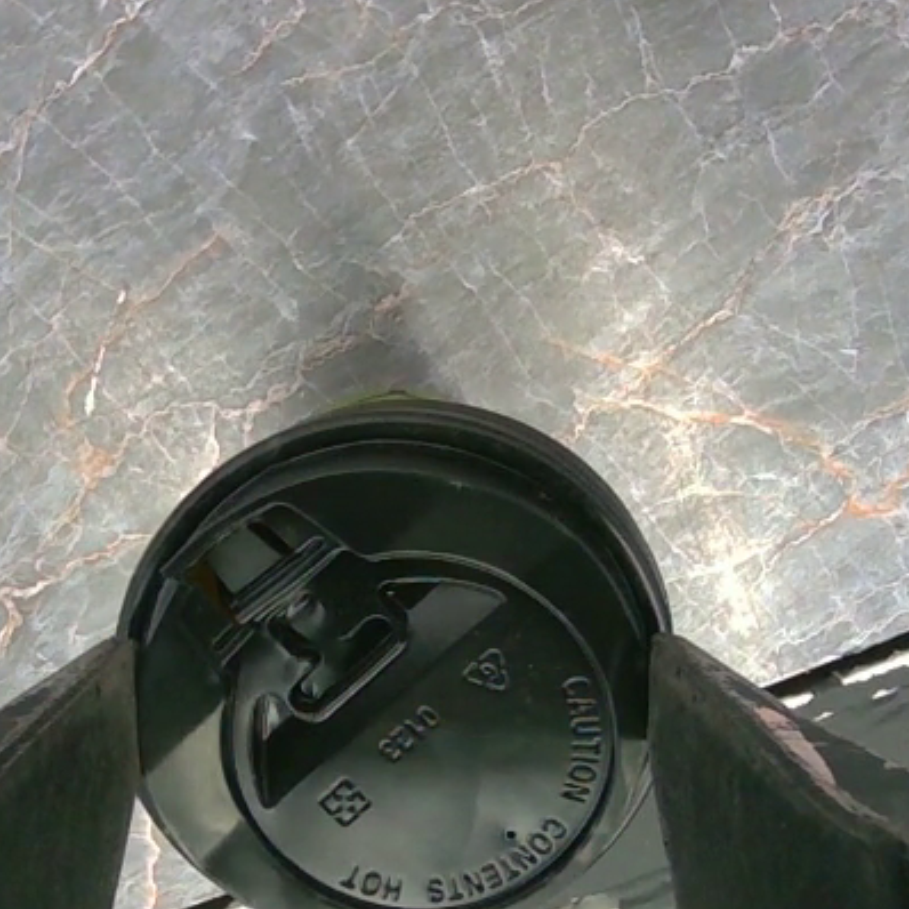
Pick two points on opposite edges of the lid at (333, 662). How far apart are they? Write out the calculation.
Actual size ≈ 7.7 cm
Edges: (130, 636), (642, 702)
Size in the image = √((642 - 130)² + (702 - 636)²) = 516 px
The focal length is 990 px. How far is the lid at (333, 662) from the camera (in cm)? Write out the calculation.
Distance = focal length × actual size / size in the image = 990 × 7.7 / 516 = 14.8 cm
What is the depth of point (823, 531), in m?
0.27
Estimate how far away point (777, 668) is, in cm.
28.3
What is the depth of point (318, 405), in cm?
25.6
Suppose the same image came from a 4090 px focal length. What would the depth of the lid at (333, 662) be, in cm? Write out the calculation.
Distance = focal length × actual size / size in the image = 4090 × 7.7 / 516 = 61.0 cm
